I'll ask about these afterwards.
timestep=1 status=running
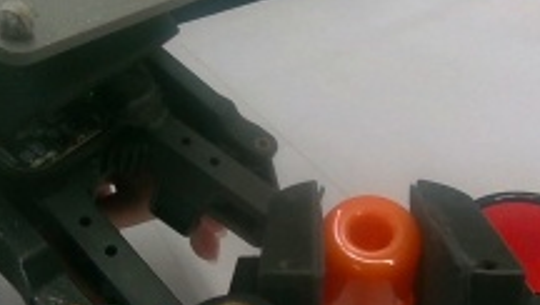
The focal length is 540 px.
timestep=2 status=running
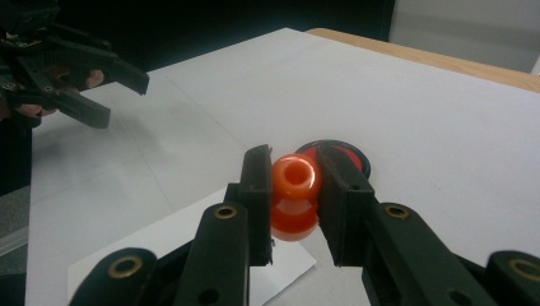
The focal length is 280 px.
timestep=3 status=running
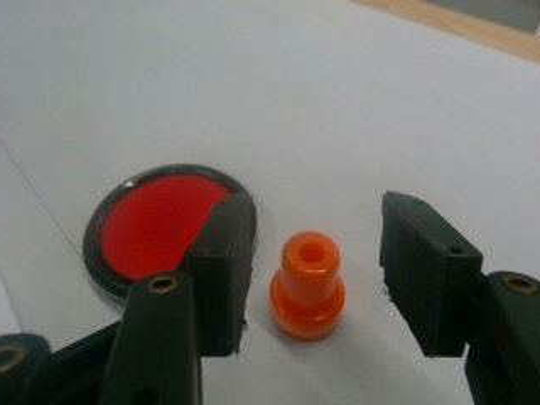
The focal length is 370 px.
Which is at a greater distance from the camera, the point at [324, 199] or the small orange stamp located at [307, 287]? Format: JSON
{"answer": "point at [324, 199]"}

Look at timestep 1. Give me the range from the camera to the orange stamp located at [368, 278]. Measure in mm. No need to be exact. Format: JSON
{"answer_mm": 90}

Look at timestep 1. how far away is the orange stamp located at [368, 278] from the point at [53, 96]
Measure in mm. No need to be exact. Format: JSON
{"answer_mm": 71}

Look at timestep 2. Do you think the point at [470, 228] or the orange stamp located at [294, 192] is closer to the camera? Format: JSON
{"answer": "orange stamp located at [294, 192]"}

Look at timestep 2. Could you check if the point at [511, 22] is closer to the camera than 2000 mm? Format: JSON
{"answer": true}

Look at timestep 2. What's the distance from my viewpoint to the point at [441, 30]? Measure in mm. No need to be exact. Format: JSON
{"answer_mm": 1480}

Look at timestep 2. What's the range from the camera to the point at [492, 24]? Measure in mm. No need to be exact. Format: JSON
{"answer_mm": 1317}

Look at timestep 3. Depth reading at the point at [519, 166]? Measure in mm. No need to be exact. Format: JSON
{"answer_mm": 178}

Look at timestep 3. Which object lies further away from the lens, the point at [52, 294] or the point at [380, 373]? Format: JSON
{"answer": "point at [52, 294]"}

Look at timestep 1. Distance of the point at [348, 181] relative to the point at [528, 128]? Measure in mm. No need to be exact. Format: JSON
{"answer_mm": 112}

